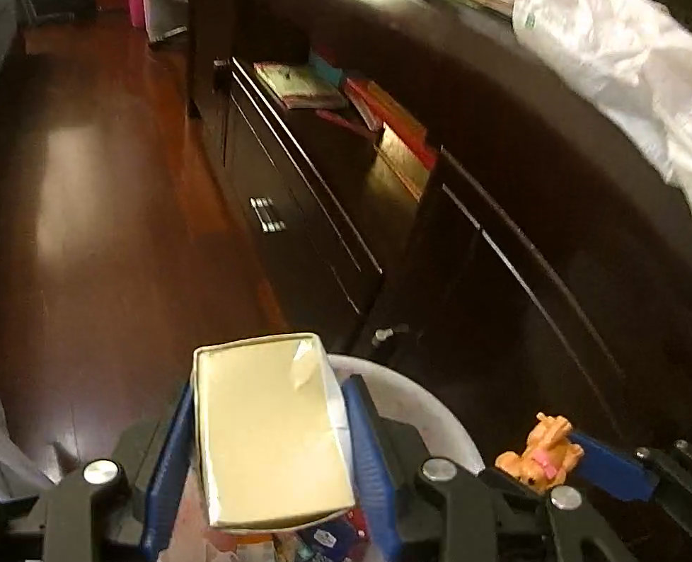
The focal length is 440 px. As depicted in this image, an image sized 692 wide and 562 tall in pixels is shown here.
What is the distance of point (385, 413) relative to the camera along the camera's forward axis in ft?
1.03

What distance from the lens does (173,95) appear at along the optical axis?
1359mm

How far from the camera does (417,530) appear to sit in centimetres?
6.7

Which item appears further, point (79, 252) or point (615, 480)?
point (79, 252)

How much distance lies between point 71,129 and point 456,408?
4.435 feet

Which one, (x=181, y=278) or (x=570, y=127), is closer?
(x=570, y=127)

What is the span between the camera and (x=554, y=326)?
263 millimetres

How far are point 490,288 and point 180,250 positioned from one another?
75.8cm

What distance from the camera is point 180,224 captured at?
37.61 inches

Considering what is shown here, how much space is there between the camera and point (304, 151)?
0.58 m

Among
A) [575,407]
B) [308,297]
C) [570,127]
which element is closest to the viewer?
[570,127]

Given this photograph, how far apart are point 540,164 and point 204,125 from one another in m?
1.10

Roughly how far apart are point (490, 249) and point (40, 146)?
1.30 metres

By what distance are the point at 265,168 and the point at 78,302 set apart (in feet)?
1.50

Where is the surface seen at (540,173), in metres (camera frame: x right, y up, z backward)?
(0.124, 0.066, -0.250)

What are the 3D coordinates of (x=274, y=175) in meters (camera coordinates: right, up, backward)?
(-0.111, 0.170, -0.678)

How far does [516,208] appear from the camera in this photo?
278 millimetres

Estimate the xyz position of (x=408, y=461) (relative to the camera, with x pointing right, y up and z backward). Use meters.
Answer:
(0.014, -0.036, -0.083)

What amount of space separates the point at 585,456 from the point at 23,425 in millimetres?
771

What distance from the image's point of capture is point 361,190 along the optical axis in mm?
553

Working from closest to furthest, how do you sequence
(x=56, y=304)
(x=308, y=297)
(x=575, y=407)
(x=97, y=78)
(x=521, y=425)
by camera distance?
(x=575, y=407)
(x=521, y=425)
(x=308, y=297)
(x=56, y=304)
(x=97, y=78)

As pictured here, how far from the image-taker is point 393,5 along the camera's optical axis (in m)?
0.32

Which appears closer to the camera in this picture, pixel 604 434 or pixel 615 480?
pixel 615 480
